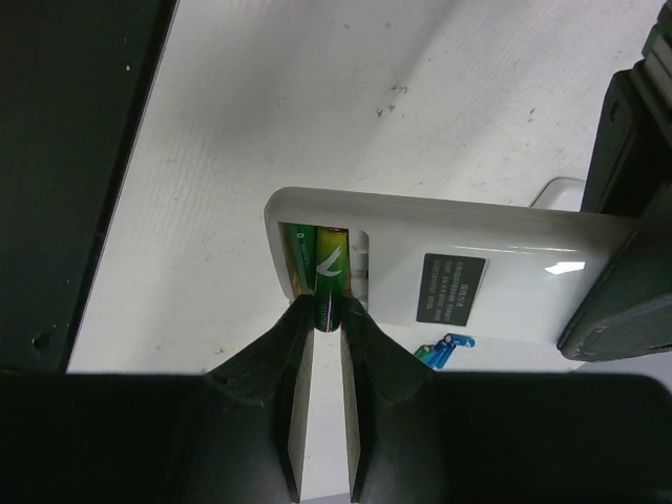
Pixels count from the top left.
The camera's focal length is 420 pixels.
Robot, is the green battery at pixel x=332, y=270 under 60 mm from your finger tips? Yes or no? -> yes
